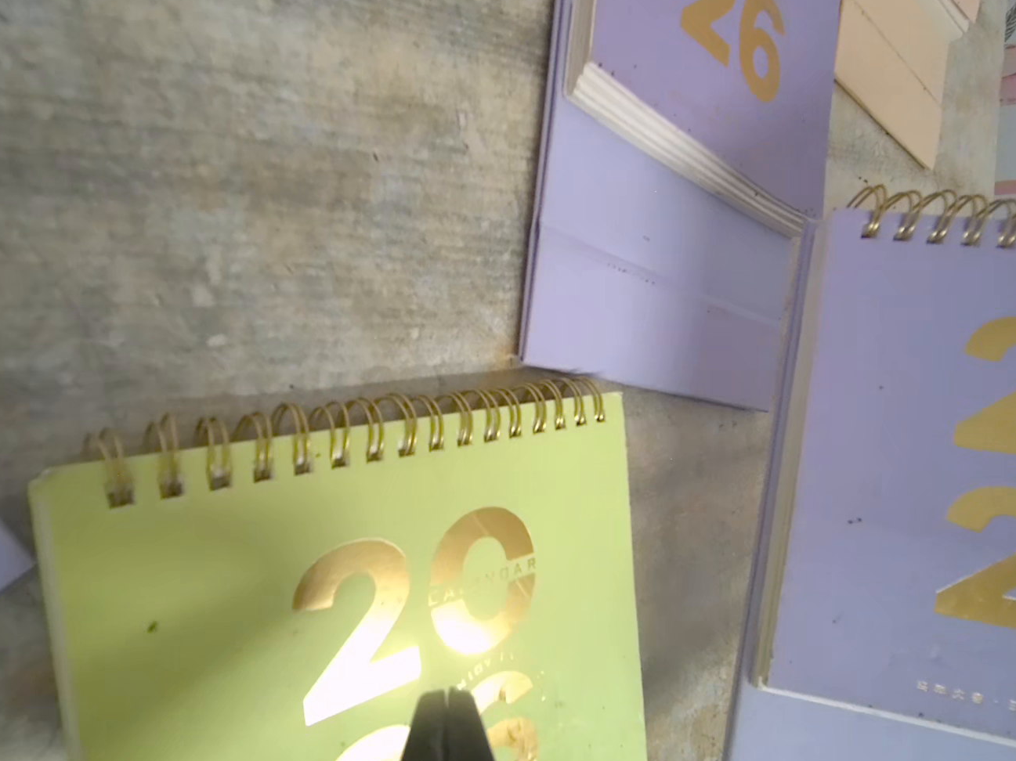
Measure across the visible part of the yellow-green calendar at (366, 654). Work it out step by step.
True size: about 15.3 cm
Opposite edges: (57, 676), (638, 636)
Size in pixels = sqrt((638 - 57)^2 + (676 - 636)^2) = 582 px
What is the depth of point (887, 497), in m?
0.15
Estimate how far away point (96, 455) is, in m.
0.10
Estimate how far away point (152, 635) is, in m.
0.10
